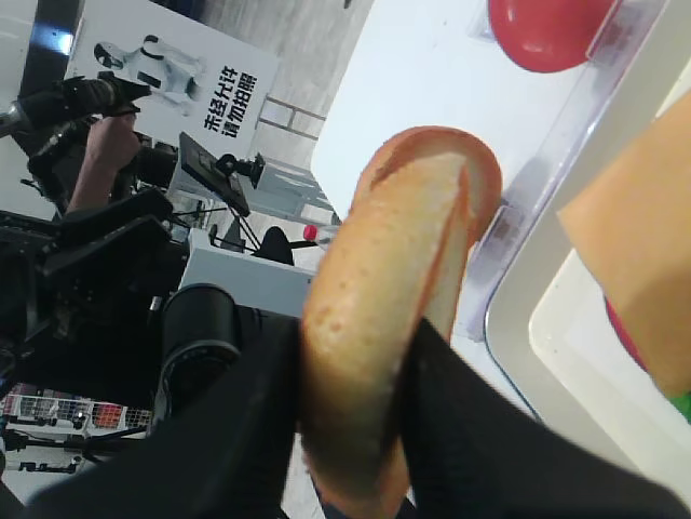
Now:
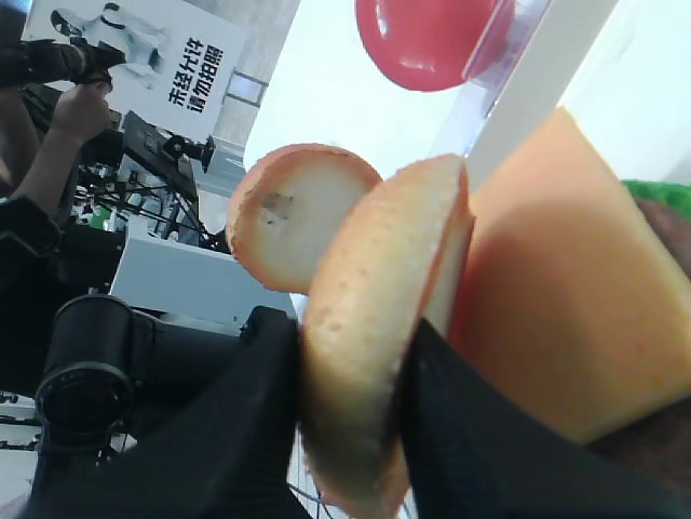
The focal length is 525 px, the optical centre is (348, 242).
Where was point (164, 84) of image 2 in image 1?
[200, 111]
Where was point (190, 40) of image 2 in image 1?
[225, 68]
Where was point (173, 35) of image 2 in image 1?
[208, 64]
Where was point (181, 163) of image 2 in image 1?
[232, 180]
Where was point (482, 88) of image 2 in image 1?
[595, 68]
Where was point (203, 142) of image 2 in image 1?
[252, 159]
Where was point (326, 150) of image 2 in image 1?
[448, 131]
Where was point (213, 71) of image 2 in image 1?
[246, 98]
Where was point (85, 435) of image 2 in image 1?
hidden
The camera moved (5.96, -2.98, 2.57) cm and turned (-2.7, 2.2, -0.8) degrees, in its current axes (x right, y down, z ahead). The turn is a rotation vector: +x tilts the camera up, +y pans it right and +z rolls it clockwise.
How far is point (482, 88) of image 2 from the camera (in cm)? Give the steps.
In image 1: (595, 68)
Lens distortion: small
With the camera's turn undone = (595, 68) rotated by (2.7, -2.2, 0.8) degrees = (577, 47)
Parallax in x = 577 - 482 = 95 px
Pixels from centre = 577 - 348 = 229 px
Depth = (focal length · move right - pixels from centre · move ahead) / parallax = (525 · 5.96 - 229 · 2.57) / 95 = (3129 - 588.53) / 95 = 2540.47 / 95 = 26.7 cm
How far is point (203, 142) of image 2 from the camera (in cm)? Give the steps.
In image 1: (252, 159)
Lens distortion: small
With the camera's turn undone = (252, 159) rotated by (2.7, -2.2, 0.8) degrees = (231, 131)
Parallax in x = 231 - 203 = 28 px
Pixels from centre = 231 - 348 = -117 px
Depth = (focal length · move right - pixels from centre · move ahead) / parallax = (525 · 5.96 - (-117) · 2.57) / 28 = (3129 - (-300.69)) / 28 = 3429.69 / 28 = 122.5 cm
